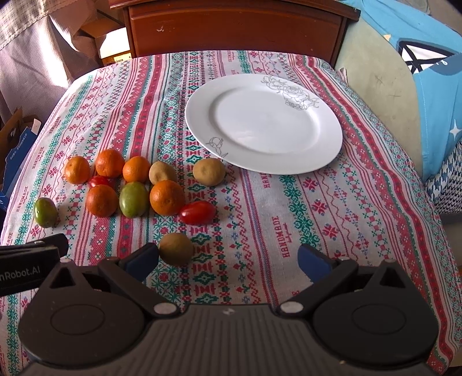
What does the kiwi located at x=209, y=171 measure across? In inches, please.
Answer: about 1.2 in
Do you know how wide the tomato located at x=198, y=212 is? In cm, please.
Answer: about 2.0 cm
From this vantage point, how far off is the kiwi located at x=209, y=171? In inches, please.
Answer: about 7.7 in
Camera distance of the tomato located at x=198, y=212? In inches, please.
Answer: about 7.0 in
